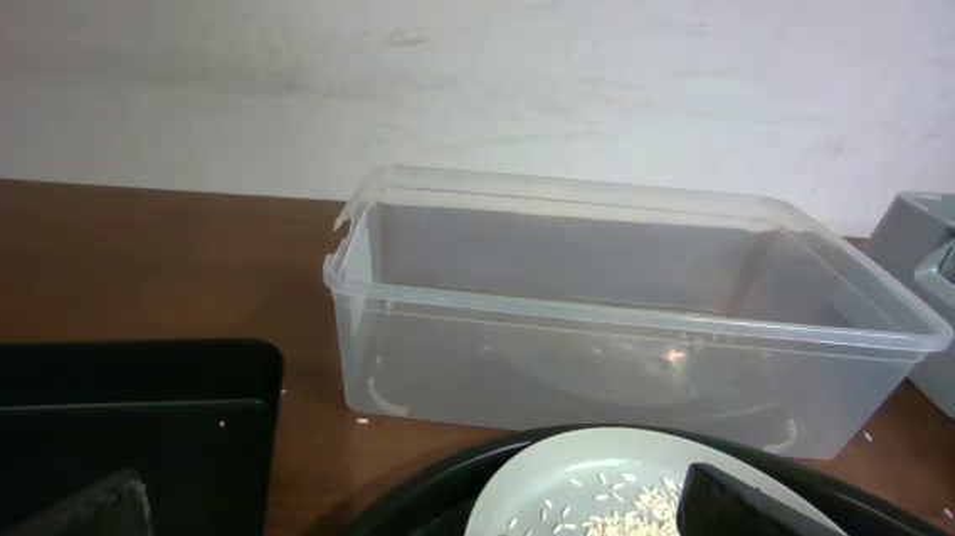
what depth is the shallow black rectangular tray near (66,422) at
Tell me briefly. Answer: Looks like 31.5 centimetres.
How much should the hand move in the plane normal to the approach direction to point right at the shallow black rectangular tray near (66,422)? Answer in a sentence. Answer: You'd move 20.5 centimetres left and 12.9 centimetres down.
